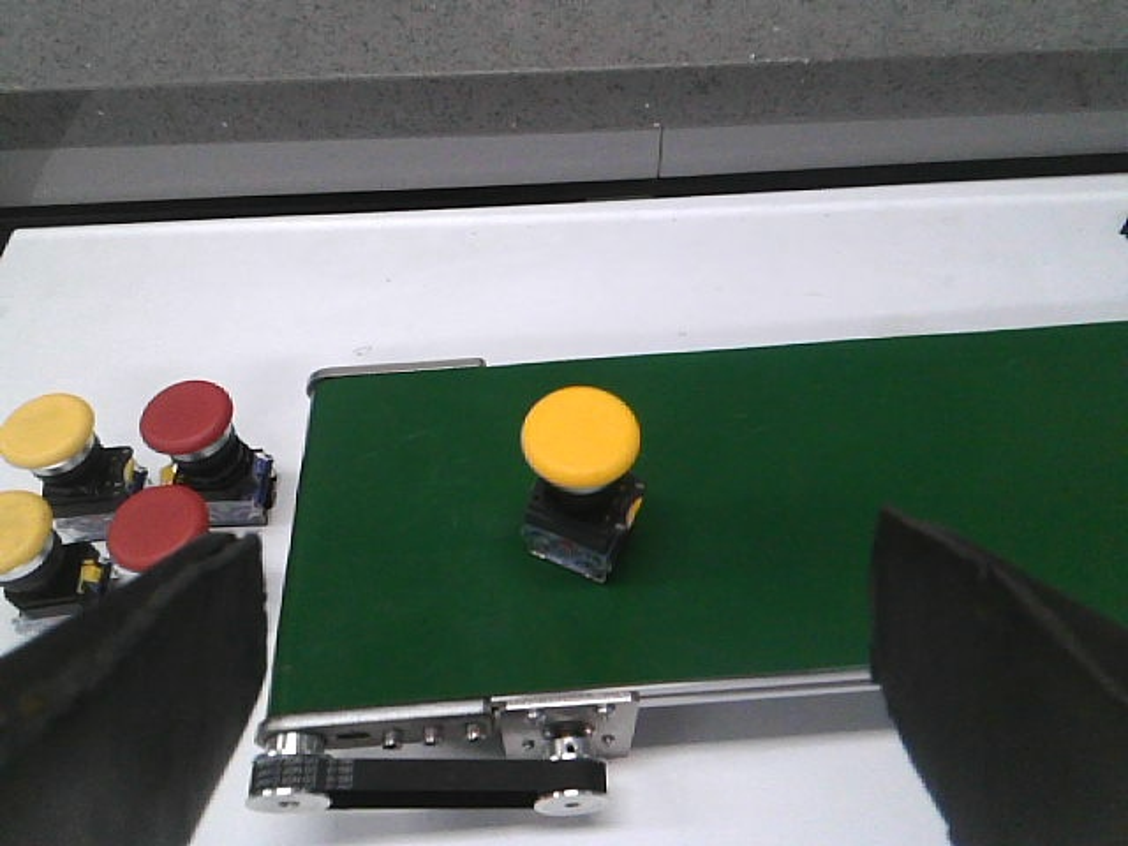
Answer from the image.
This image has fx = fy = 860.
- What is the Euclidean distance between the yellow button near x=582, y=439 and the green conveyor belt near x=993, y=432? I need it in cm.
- Somewhere around 18.9 centimeters.
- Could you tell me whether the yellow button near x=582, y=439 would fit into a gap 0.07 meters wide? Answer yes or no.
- yes
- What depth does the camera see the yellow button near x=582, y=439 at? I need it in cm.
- Roughly 27.9 centimeters.
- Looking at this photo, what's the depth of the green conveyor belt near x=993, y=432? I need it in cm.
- The green conveyor belt near x=993, y=432 sits about 36.0 centimeters away.
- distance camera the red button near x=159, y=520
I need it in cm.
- 33.5 centimeters, roughly.
